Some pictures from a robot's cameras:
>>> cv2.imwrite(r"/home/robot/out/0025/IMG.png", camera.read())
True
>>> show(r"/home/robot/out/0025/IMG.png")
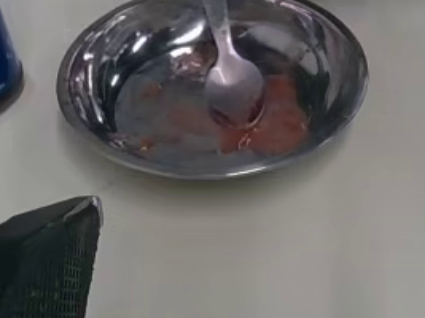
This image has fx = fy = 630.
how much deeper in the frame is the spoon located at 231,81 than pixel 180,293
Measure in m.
0.074 m
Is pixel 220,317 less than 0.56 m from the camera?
yes
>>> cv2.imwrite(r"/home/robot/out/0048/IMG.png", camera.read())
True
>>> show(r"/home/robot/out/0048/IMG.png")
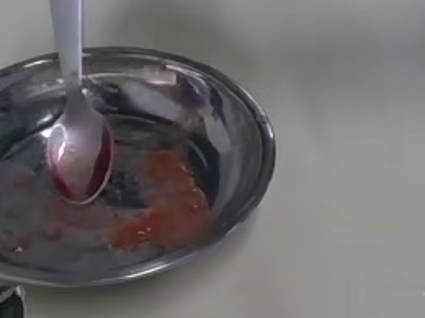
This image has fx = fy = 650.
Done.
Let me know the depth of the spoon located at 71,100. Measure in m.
0.293 m
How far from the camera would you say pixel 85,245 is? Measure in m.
0.241 m
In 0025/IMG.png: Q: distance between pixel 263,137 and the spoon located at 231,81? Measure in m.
0.039 m
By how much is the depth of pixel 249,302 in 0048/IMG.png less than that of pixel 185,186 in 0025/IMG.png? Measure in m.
0.047 m
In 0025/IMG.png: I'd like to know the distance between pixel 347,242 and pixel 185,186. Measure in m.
0.073 m
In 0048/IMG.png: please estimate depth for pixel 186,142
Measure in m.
0.282 m
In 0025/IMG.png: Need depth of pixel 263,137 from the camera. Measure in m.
0.284 m
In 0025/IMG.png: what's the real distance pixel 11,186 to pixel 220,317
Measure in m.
0.112 m
